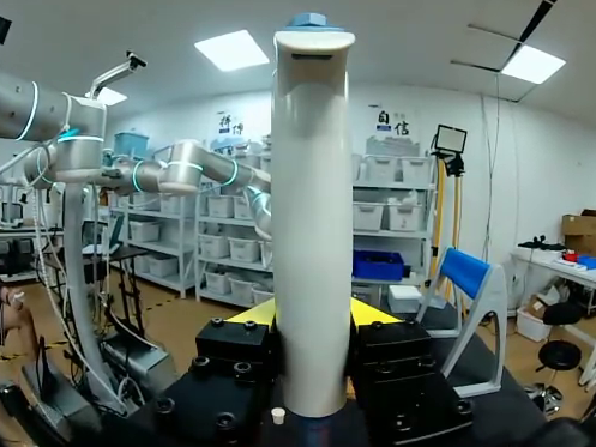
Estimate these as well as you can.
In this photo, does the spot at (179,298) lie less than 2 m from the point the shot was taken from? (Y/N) N
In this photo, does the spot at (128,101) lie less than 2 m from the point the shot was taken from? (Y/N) N
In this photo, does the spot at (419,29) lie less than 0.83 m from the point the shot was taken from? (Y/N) N
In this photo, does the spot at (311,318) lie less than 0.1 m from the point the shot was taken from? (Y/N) Y
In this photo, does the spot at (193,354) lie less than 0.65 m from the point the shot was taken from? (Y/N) N
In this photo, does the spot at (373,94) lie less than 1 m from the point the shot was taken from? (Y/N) N
